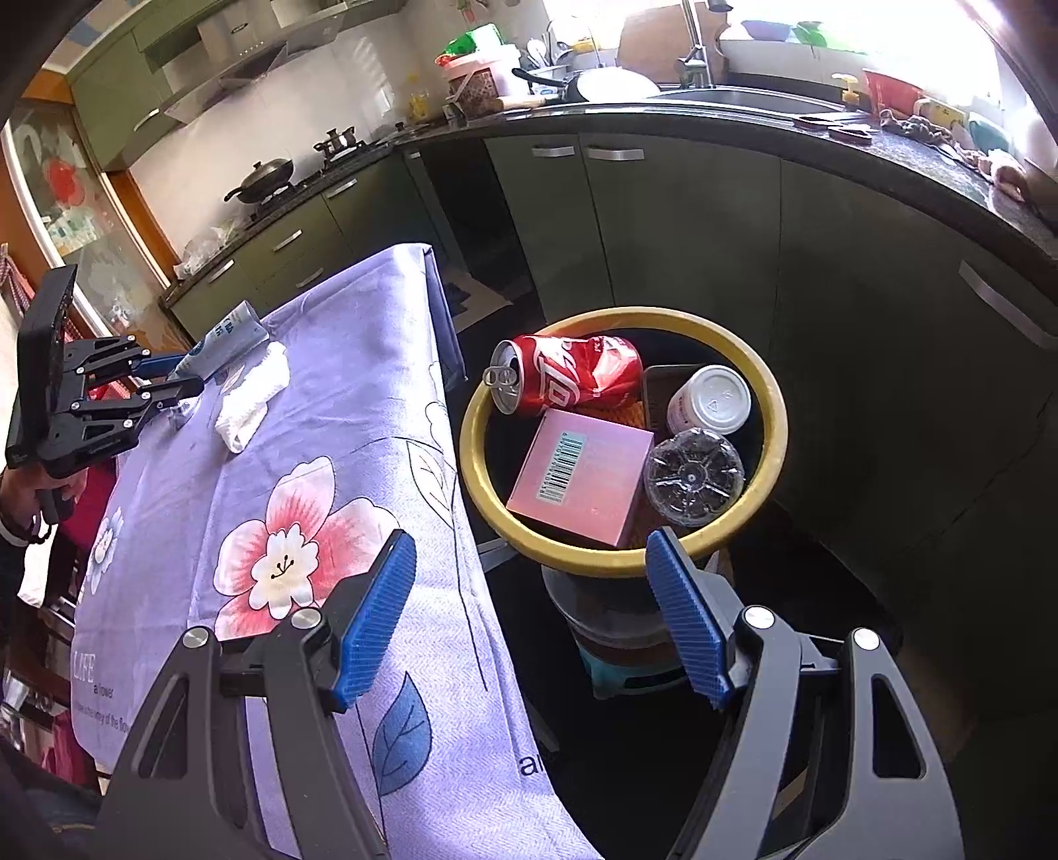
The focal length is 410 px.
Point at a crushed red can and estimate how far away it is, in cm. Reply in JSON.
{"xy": [569, 381], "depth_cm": 28.0}
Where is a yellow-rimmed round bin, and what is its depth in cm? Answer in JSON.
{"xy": [771, 404], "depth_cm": 23.6}
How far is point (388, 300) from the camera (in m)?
0.363
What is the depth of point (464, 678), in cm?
16.7
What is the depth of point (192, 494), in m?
0.294
